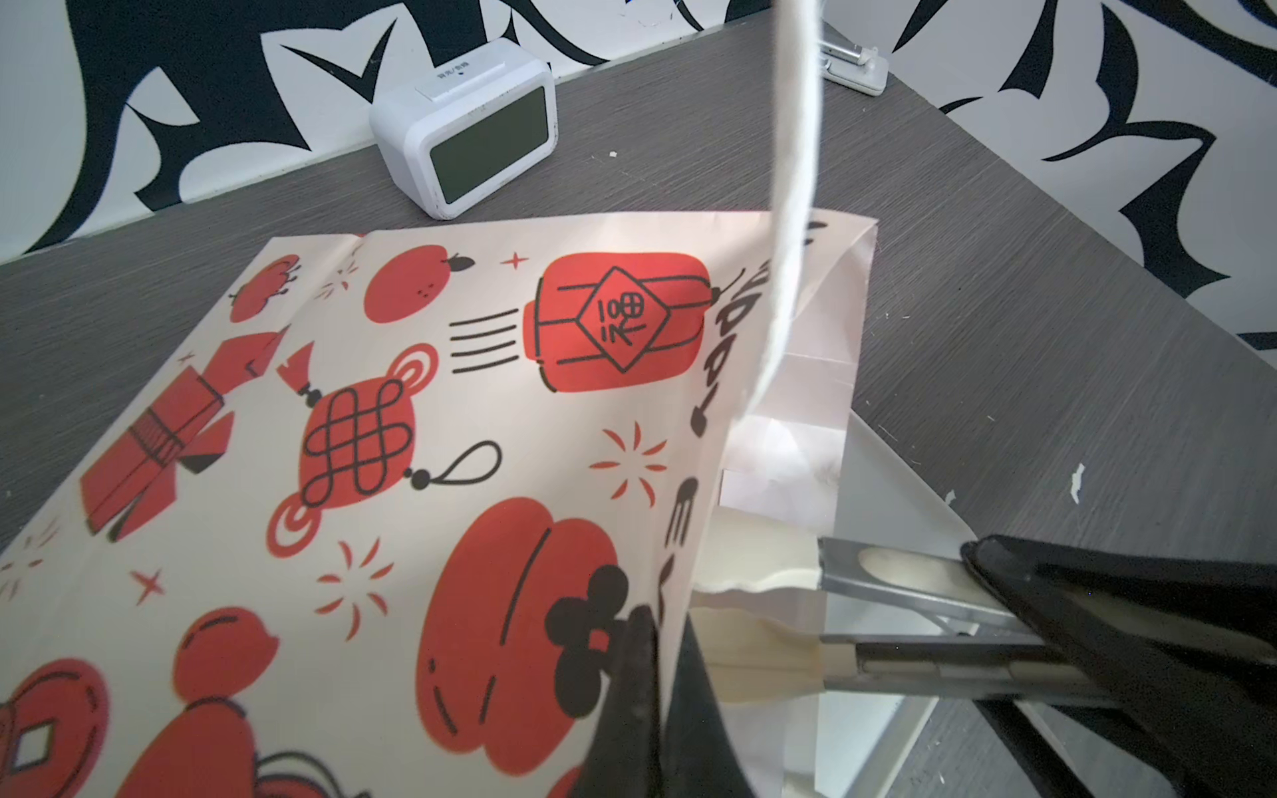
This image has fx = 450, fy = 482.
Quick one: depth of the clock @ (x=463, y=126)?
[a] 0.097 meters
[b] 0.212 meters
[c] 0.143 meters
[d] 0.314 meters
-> d
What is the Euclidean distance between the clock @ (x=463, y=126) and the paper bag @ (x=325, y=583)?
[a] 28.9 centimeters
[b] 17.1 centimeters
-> a
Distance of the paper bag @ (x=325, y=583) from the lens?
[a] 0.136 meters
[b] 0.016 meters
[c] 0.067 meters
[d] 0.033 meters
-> a
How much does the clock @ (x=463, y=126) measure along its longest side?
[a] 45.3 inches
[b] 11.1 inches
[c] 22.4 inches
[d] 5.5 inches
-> d
